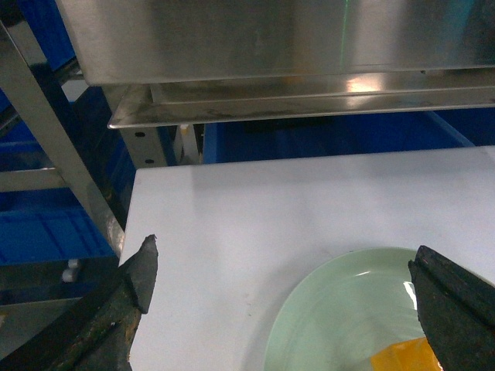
Input: How far apart sideways are the gripper tips and the pale green plate, and in what direction? A rough figure will do.
Output: Right 62 millimeters.
Input: What is the depth gap between the gripper fingertips and the pale green plate, along the approach direction only? A rough figure will do.
Output: 74 millimeters.
Input: Vertically, in the tool's frame, how far is it from the tool tip's line to the pale green plate? A rough figure will do.
Output: Down 113 millimeters.
